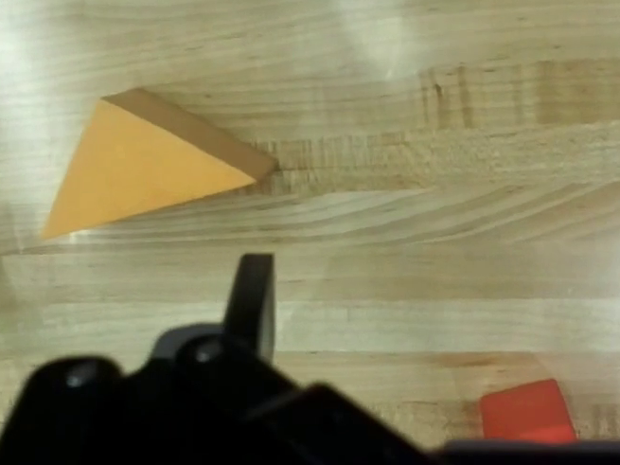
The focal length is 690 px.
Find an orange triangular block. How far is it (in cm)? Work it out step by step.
Position in the image: (149, 168)
Edge pixels: (130, 89), (162, 209)
Span in pixels = sqrt((162 - 130)**2 + (209 - 89)**2) = 124 px
Physical span ~ 5.5 cm
Distance = focal length * physical span / span in pixels = 690 * 5.5 / 124 = 30.6 cm
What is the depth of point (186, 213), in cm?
32.8
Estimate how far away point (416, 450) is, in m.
0.085
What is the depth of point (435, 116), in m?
0.300
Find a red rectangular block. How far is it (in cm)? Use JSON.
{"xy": [526, 411], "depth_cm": 30.8}
